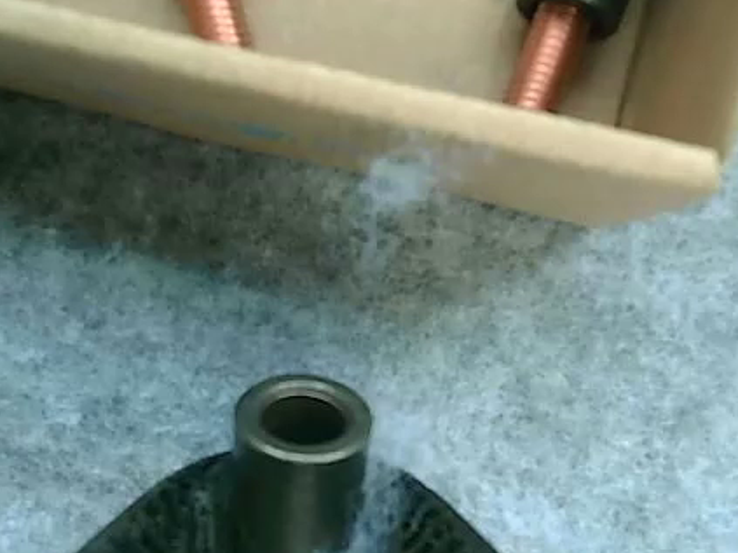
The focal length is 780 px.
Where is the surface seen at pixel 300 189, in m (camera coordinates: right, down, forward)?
(-0.013, -0.016, 0.146)

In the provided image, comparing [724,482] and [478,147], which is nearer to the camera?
[478,147]

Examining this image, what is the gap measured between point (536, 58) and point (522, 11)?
10mm

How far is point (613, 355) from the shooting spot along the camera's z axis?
14.4cm

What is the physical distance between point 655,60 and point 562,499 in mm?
77

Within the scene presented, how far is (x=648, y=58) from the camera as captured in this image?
136 millimetres

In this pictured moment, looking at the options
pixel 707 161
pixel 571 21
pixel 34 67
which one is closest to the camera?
pixel 707 161

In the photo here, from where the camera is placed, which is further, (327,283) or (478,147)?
(327,283)

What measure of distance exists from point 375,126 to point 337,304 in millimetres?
51

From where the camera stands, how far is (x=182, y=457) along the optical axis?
0.473 feet

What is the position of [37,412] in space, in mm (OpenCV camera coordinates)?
(-62, 25, 144)

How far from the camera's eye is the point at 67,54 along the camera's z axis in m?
0.101

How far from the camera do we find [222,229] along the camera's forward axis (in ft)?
0.477

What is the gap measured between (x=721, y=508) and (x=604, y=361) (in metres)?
0.034

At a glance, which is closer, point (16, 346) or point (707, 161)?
point (707, 161)

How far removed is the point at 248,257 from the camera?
5.71 inches

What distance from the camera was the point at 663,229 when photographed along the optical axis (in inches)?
5.69

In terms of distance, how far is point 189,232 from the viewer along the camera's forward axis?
0.477ft

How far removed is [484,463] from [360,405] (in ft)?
0.142

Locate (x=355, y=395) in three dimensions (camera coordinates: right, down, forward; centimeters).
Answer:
(-0.2, 1.7, 11.2)

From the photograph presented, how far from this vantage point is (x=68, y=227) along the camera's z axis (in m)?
0.145

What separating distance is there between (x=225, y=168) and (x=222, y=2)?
28mm

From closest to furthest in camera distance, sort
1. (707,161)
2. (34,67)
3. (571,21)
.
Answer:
(707,161) → (34,67) → (571,21)
